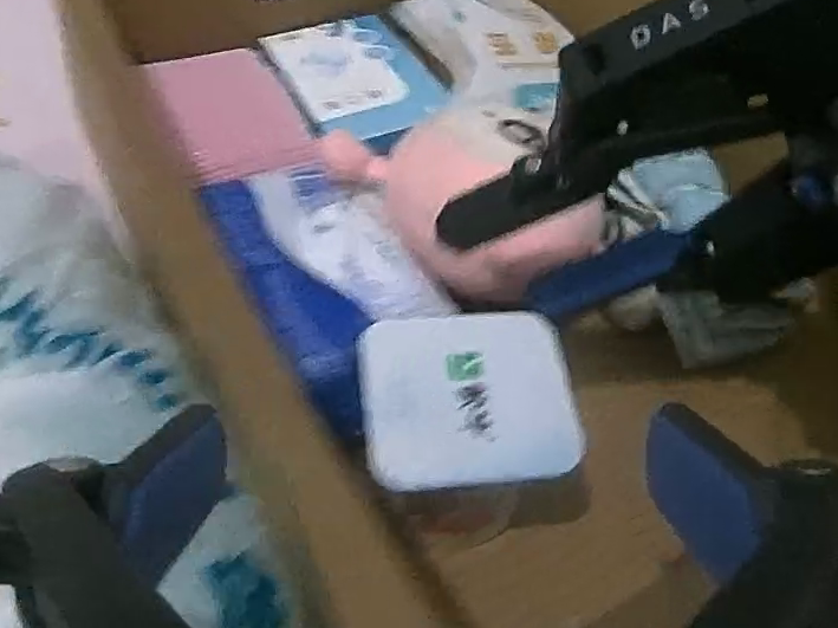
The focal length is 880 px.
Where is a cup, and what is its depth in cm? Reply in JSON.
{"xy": [472, 405], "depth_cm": 25.9}
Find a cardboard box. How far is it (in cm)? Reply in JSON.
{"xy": [145, 164], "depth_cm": 25.2}
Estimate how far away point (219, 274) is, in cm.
22.1
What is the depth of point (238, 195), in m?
0.346
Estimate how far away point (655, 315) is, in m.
0.358
